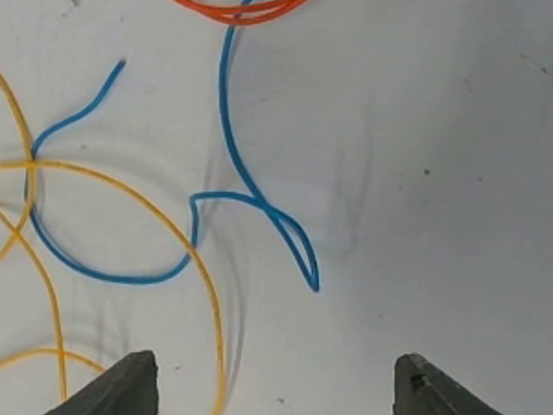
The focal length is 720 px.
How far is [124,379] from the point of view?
0.395 ft

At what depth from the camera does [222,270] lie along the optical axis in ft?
0.759

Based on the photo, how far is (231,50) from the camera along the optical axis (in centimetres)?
21.7

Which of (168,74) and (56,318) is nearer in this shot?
(168,74)

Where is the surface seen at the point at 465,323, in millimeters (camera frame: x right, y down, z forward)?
(53, 33, 199)

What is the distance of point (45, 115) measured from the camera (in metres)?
0.252

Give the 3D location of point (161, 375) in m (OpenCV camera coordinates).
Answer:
(-0.041, 0.059, 0.250)

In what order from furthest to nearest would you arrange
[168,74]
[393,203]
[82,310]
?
[82,310] → [168,74] → [393,203]

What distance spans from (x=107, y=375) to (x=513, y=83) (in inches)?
4.84

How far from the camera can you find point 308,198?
0.214 m

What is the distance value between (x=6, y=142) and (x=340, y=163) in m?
0.127

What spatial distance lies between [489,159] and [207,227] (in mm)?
90

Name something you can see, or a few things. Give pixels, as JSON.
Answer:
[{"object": "blue cable", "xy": [223, 94]}]

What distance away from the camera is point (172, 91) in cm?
22.8

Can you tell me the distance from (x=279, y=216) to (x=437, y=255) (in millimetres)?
49

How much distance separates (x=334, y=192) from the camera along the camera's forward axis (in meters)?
0.210

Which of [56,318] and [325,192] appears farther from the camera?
[56,318]

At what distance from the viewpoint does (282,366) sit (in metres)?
0.228
